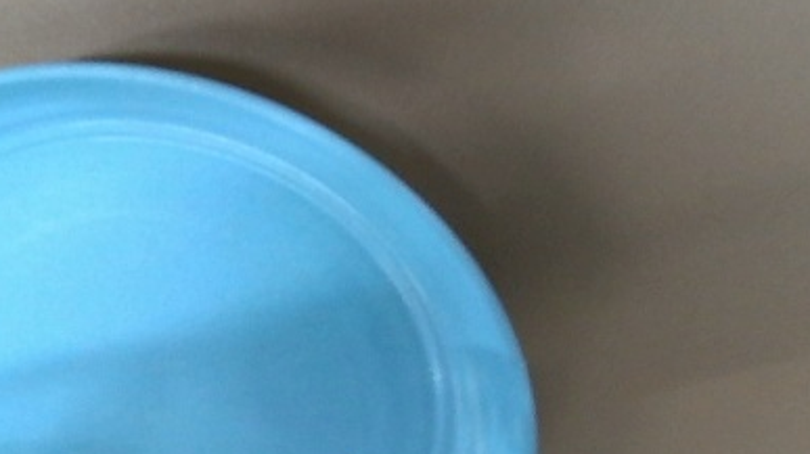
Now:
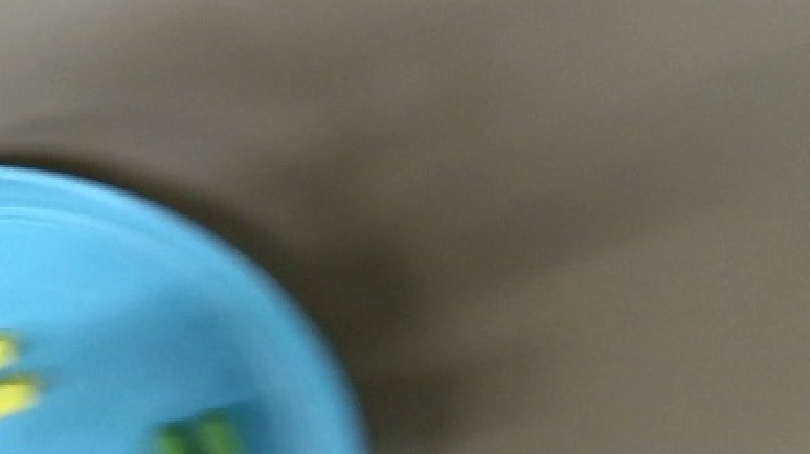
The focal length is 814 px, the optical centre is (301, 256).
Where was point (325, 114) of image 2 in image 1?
[555, 52]
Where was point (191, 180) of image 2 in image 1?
[380, 117]
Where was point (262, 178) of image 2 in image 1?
[466, 124]
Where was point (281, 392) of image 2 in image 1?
[451, 378]
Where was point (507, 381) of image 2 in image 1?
[713, 396]
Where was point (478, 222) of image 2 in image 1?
[716, 204]
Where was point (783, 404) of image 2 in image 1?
out of view
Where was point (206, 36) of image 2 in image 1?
out of view
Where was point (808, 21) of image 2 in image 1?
out of view
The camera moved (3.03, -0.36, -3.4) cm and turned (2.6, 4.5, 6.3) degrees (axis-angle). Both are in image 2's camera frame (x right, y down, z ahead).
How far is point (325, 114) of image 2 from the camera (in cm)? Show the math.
Same point in image 1: (555, 52)
Lens distortion: small
Without the rotation = (555, 52) rotated by (-2.6, -4.5, -6.3) degrees = (463, 72)
Disparity in x = 463 - 325 = 138 px
Pixels from centre = 463 - 301 = 162 px
Depth = (focal length × move right - pixels from centre × move ahead) / disparity = (814 × 3.03 - 162 × (-3.4)) / 138 = (2466.42 - (-550.8)) / 138 = 3017.22 / 138 = 21.9 cm
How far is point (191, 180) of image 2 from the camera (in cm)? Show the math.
Same point in image 1: (380, 117)
Lens distortion: small
Without the rotation = (380, 117) rotated by (-2.6, -4.5, -6.3) degrees = (302, 151)
Disparity in x = 302 - 191 = 111 px
Pixels from centre = 302 - 301 = 1 px
Depth = (focal length × move right - pixels from centre × move ahead) / disparity = (814 × 3.03 - 1 × (-3.4)) / 111 = (2466.42 - (-3.4)) / 111 = 2469.82 / 111 = 22.3 cm
